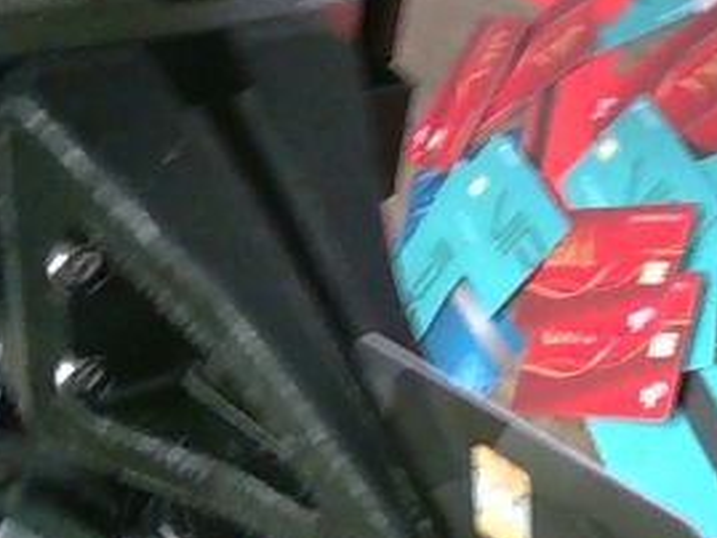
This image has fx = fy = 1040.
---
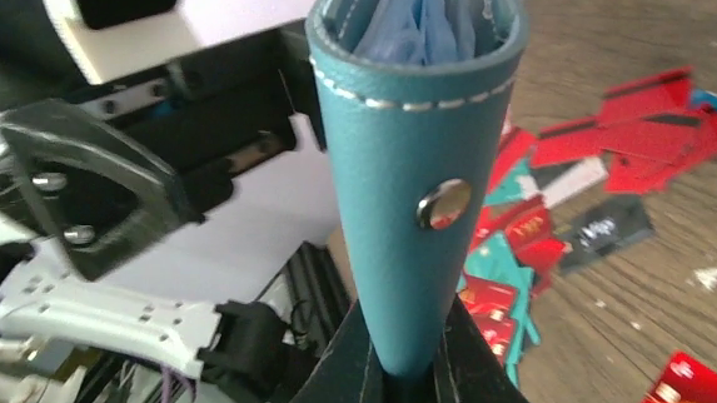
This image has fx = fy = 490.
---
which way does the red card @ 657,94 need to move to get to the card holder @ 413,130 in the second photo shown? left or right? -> left
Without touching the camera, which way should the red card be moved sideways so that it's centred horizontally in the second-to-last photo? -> left
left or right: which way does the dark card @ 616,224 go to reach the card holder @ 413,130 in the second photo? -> left
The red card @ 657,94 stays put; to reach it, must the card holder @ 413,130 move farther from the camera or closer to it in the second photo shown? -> farther
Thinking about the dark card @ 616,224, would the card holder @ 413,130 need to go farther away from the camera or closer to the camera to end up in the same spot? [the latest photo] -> farther
